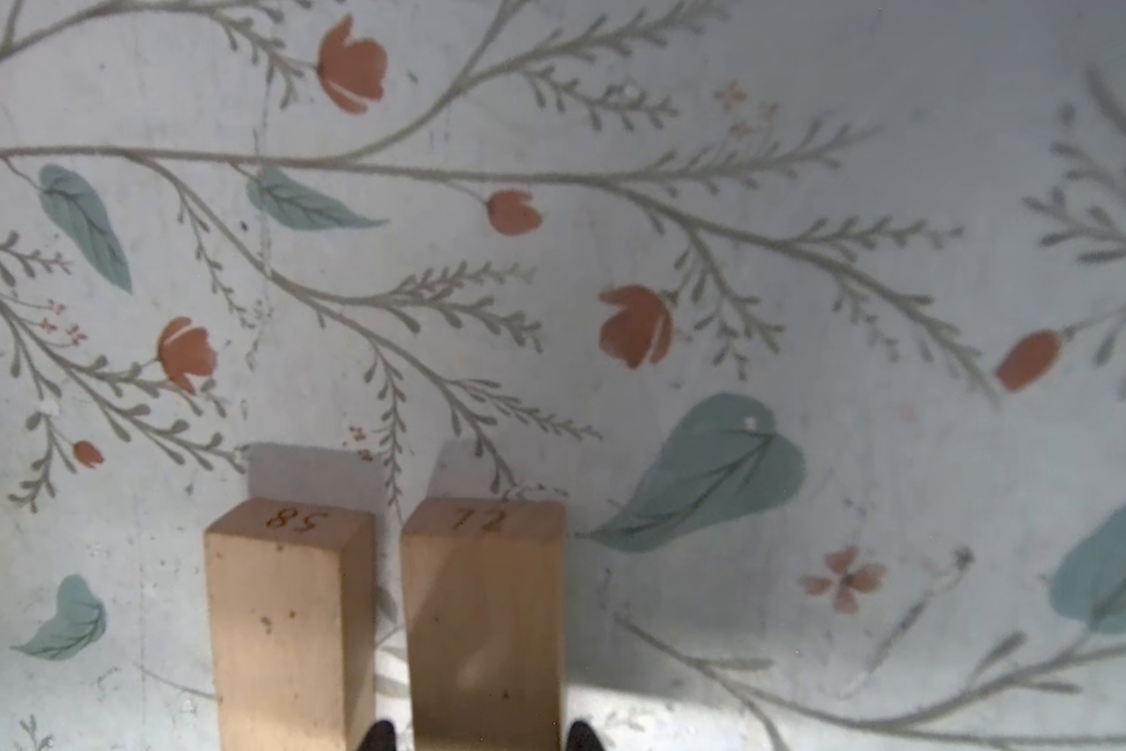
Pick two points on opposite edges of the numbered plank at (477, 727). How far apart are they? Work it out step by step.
True span ≈ 2.2 cm
Edges: (415, 727), (560, 728)
Apparent span = √((560 - 415)² + (728 - 727)²) = 145 px
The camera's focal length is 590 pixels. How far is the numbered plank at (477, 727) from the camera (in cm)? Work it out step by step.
Distance from the camera = focal length × true span / apparent span = 590 × 2.2 / 145 = 9.0 cm
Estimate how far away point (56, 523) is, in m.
0.12
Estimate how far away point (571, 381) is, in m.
0.09
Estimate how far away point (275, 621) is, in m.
0.10
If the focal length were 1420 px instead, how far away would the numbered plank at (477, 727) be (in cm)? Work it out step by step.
Distance from the camera = focal length × true span / apparent span = 1420 × 2.2 / 145 = 21.5 cm
